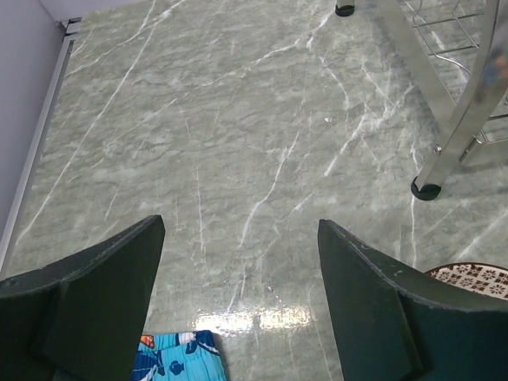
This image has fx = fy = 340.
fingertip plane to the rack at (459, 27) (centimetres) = 30.6
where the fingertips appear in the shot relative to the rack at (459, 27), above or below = below
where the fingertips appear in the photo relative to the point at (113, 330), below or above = above
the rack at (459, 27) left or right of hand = right
